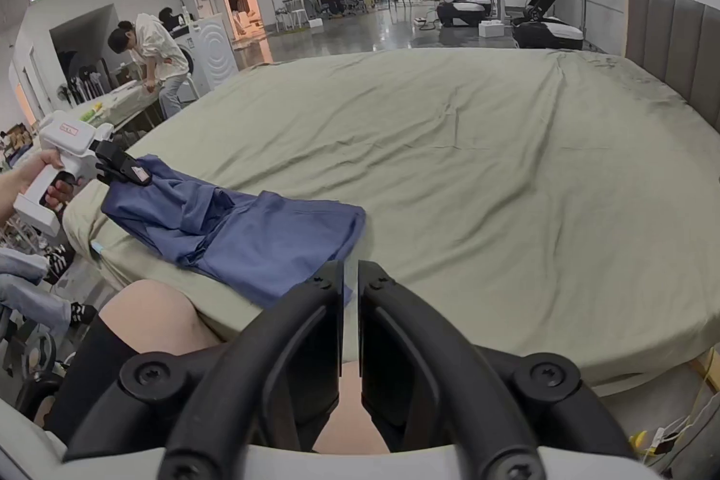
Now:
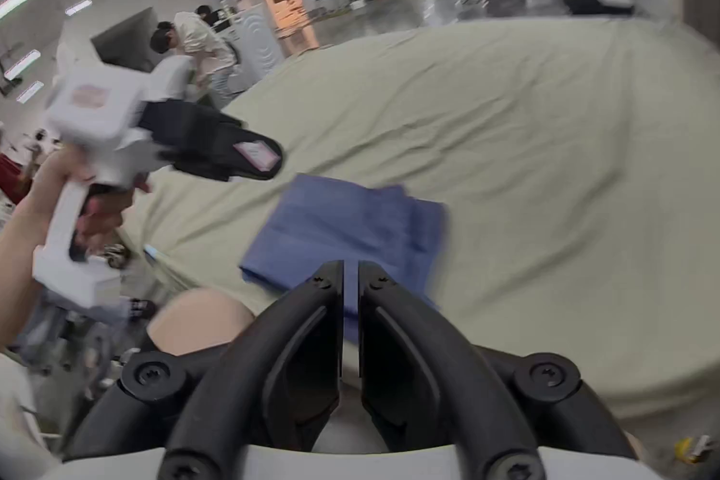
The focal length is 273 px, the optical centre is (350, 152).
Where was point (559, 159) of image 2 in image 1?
[475, 174]
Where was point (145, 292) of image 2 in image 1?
[87, 295]
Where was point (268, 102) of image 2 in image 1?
[216, 113]
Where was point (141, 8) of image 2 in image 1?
[103, 3]
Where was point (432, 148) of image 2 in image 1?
[360, 162]
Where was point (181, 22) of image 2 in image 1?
[142, 24]
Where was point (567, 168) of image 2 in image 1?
[481, 182]
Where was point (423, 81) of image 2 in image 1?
[361, 101]
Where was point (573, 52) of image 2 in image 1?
[507, 81]
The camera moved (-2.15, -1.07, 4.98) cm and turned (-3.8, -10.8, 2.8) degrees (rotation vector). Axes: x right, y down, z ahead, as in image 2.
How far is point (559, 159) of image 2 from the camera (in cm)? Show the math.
In image 1: (475, 174)
Lens distortion: too large to triangulate
Estimated depth ≈ 30.8 cm
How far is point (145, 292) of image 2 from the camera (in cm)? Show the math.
In image 1: (87, 295)
Lens distortion: too large to triangulate
Estimated depth ≈ 100.1 cm
